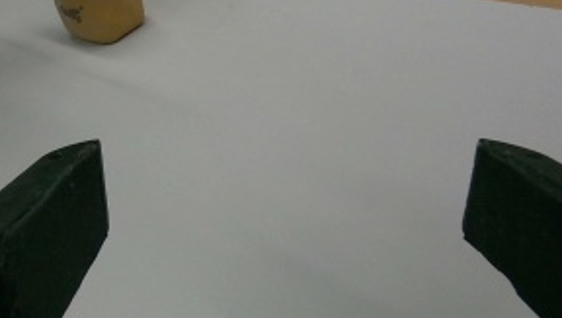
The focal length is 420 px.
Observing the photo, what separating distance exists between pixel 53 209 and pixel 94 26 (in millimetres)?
347

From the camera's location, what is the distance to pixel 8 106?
0.32 meters

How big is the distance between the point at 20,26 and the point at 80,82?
0.551 feet

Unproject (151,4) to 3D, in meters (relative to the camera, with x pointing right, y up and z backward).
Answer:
(-0.139, 0.165, -0.435)

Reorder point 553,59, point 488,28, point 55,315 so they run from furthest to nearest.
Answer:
point 488,28 > point 553,59 > point 55,315

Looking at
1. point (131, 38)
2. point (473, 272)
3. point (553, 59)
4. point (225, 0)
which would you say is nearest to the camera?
point (473, 272)

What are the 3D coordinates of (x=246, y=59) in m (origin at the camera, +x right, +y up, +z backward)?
(-0.028, 0.081, -0.340)

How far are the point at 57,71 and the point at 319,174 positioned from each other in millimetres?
258

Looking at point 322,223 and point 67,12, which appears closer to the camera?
point 322,223

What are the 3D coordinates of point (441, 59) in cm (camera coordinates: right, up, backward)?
(11.8, 7.4, -31.8)

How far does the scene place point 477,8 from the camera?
368 mm

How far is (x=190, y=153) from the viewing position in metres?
0.27

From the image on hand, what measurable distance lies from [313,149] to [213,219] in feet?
0.25

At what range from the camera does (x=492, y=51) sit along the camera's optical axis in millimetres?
320

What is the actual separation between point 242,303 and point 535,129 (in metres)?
0.20

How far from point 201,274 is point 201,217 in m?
0.03

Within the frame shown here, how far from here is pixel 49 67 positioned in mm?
359

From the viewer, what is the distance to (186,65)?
0.34 m

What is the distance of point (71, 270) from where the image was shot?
7.6 cm

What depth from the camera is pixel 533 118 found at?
0.872 feet

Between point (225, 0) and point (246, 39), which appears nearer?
point (246, 39)

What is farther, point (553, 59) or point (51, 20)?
point (51, 20)

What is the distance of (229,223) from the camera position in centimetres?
22.5
